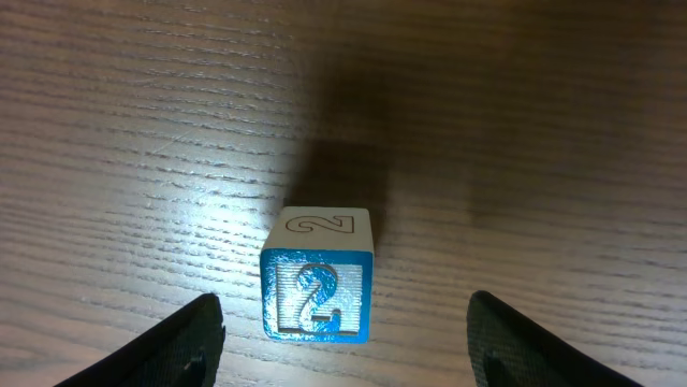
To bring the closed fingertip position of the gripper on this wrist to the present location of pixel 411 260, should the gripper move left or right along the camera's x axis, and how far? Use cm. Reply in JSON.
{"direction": "right", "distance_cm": 2.5}

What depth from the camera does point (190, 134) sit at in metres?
0.11

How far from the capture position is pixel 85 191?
0.387 ft

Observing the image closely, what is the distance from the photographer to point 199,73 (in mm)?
105

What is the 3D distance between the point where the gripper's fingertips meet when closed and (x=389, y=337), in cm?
4.7

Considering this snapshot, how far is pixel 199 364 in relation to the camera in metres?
0.08

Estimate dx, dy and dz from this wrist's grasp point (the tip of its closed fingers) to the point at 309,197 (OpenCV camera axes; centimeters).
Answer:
(-1.0, -3.3, 2.1)

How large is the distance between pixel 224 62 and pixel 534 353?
0.11 metres

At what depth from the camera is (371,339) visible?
0.437 ft

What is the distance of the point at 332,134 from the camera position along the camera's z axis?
0.359 ft

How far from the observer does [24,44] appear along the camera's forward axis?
0.341 ft

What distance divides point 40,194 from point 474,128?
147 millimetres

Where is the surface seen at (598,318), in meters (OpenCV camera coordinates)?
(0.095, 0.047, 0.127)

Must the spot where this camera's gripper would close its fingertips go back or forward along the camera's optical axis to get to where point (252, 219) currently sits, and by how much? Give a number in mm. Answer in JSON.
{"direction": "forward", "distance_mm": 24}

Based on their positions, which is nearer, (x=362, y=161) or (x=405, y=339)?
(x=362, y=161)

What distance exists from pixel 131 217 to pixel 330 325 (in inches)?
3.13

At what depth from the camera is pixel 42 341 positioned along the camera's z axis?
138 mm

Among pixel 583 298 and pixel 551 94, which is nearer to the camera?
pixel 551 94

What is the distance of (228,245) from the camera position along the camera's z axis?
0.402 ft

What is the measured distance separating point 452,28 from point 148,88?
0.09 metres

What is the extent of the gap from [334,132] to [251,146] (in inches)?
1.06

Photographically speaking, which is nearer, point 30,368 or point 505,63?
point 505,63

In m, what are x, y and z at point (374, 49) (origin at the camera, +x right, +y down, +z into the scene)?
(0.010, -0.041, 0.101)

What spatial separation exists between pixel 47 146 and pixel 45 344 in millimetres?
83

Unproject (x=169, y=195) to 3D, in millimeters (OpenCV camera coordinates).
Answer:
(-58, 1, 118)
